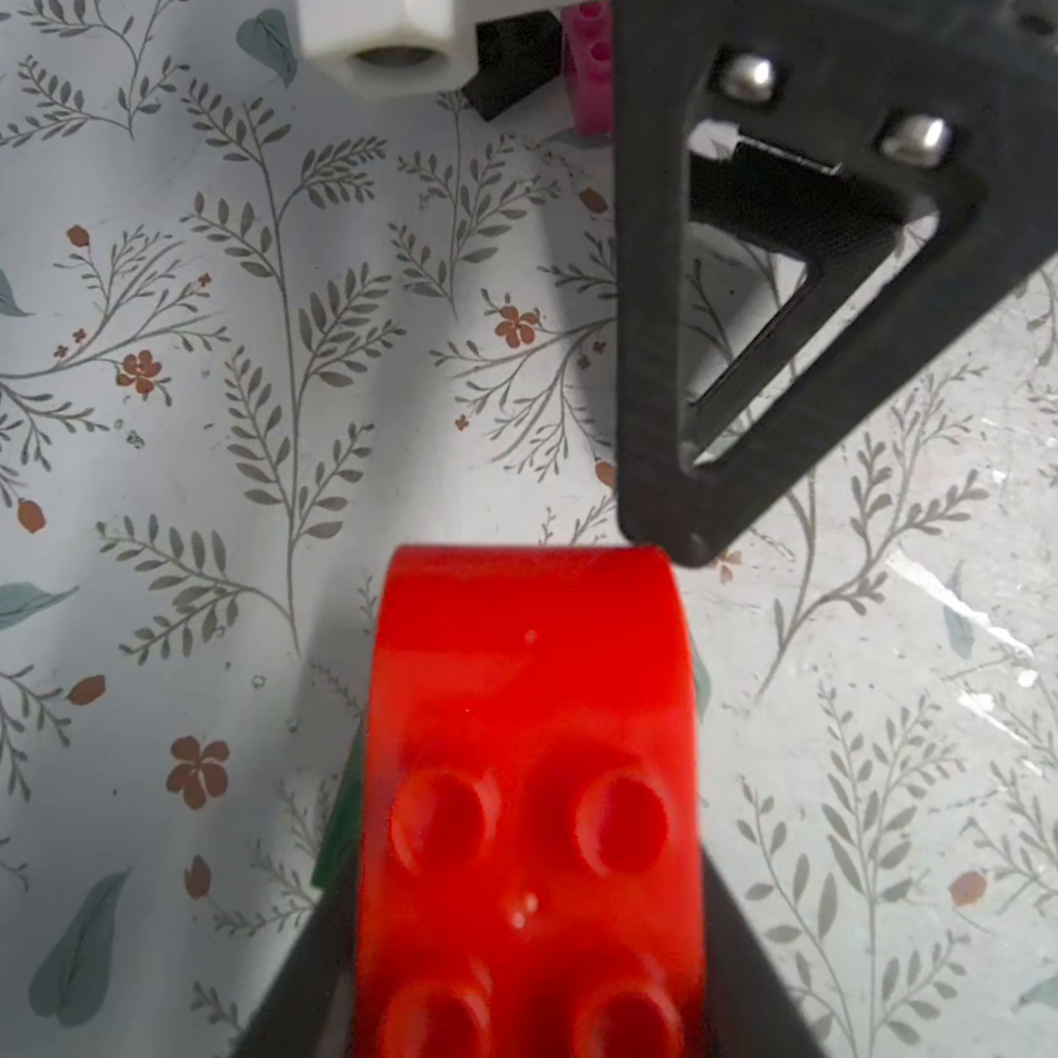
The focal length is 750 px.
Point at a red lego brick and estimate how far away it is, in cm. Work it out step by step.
Pixel: (531, 916)
Edge pixels: (363, 827), (698, 827)
Span in the image = 698 - 363 = 335 px
Actual span ≈ 3.2 cm
Distance from the camera = focal length · actual span / span in the image = 750 · 3.2 / 335 = 7.2 cm
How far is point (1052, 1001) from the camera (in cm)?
17.7
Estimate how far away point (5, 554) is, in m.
0.21
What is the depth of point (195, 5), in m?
0.27
